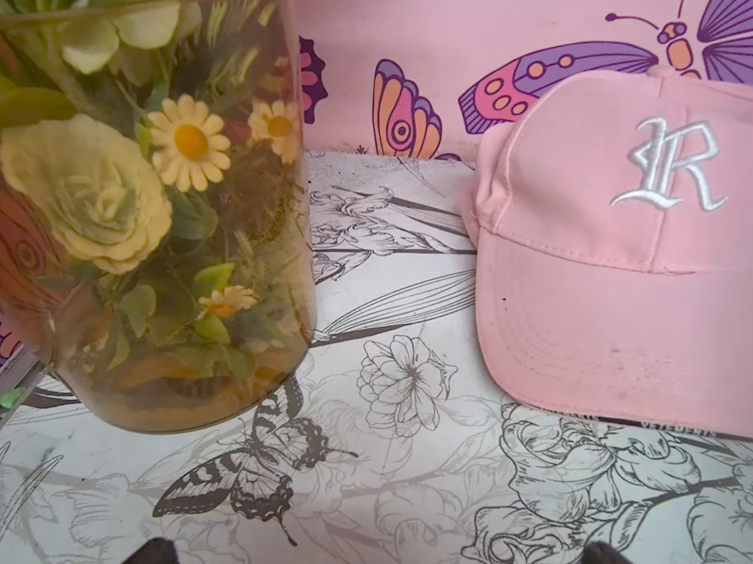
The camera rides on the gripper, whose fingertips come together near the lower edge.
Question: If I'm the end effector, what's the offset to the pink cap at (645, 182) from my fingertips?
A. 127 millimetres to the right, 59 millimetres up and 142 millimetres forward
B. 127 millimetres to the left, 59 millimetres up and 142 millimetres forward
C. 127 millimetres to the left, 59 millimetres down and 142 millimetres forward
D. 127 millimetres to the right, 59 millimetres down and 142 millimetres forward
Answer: A

